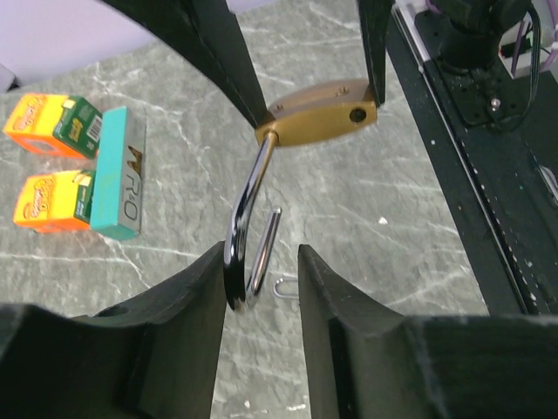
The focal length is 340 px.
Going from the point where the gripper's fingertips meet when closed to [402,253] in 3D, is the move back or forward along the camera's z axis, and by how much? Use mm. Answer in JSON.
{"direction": "forward", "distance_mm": 221}

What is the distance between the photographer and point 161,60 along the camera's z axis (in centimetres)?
58.6

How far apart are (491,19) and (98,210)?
0.490 m

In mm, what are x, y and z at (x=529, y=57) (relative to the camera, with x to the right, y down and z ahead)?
(306, -187, 410)

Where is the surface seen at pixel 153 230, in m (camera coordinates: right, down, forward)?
(-0.167, 0.026, 0.458)

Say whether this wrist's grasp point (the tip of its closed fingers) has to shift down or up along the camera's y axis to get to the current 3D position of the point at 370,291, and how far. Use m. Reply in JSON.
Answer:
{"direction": "down", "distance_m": 0.068}

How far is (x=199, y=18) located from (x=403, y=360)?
131 millimetres

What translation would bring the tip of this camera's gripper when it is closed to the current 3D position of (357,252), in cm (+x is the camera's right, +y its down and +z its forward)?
(9.5, 2.8, 23.2)

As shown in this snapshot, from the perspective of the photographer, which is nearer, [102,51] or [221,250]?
[221,250]

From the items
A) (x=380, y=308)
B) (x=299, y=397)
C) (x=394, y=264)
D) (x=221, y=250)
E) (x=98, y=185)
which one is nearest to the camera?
(x=380, y=308)

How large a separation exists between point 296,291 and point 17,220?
391mm

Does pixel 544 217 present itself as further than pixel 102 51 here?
No

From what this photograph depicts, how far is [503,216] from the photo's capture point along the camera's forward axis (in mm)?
358

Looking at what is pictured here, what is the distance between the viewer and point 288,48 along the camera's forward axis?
52.4 cm

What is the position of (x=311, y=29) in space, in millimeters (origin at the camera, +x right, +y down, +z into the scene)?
(53, -284, 529)

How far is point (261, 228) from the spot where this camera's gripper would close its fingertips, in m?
0.272

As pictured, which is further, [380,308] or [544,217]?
[544,217]

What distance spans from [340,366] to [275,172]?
1.319ft

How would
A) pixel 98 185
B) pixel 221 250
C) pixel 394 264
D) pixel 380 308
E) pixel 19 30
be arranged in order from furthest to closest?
pixel 19 30, pixel 98 185, pixel 394 264, pixel 221 250, pixel 380 308

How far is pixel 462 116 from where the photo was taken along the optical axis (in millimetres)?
403

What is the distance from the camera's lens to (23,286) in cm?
47.4

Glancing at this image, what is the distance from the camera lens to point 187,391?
8.3 centimetres

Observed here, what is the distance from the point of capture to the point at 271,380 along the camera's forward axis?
0.353 meters

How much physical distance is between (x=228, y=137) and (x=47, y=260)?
313 mm

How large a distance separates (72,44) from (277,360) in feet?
2.204

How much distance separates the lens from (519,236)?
347 mm

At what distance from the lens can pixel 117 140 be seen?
0.471m
